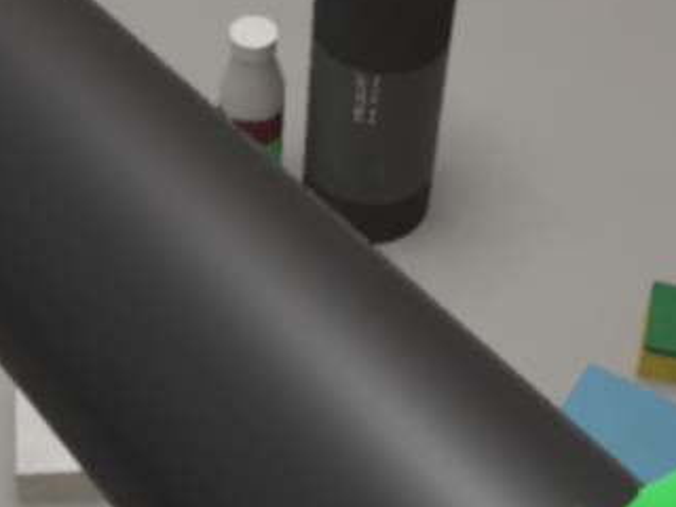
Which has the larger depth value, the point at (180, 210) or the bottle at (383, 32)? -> The bottle at (383, 32).
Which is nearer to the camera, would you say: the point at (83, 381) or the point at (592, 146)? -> The point at (83, 381).
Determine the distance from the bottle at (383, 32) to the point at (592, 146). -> Around 270 mm.
